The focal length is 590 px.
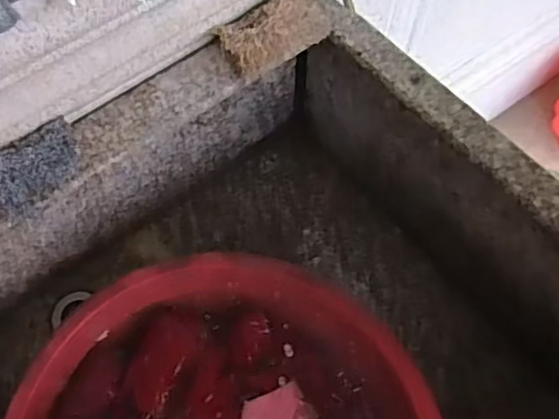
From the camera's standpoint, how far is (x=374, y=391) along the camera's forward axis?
0.56 meters

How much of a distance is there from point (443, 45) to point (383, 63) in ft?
1.37

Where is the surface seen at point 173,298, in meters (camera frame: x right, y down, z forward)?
(-0.105, 0.087, 0.576)

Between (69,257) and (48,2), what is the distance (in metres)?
0.34

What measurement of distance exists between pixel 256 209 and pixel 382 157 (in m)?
0.17

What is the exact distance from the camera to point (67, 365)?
1.778 feet

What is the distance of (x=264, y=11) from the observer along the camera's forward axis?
569mm

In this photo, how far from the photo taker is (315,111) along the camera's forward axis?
29.17 inches

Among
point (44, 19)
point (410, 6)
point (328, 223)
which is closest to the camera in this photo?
point (44, 19)

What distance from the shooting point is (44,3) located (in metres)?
0.43

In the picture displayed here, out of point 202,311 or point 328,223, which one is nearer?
point 202,311

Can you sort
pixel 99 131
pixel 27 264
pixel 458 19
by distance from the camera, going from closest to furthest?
1. pixel 99 131
2. pixel 27 264
3. pixel 458 19

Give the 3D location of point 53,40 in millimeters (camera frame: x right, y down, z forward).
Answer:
(-178, -133, 450)

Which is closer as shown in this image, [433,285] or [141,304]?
[141,304]

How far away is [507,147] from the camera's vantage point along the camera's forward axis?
20.72 inches

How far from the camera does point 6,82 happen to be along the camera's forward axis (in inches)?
17.85

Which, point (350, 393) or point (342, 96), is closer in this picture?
point (350, 393)

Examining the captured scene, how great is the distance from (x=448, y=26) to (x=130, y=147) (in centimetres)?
57.8

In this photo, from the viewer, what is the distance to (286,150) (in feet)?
2.55

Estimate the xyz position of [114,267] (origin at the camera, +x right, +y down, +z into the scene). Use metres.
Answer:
(-0.200, 0.070, 0.699)

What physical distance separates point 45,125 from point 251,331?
0.27 m

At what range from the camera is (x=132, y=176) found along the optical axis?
649 mm

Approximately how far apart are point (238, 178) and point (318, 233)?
0.13 m
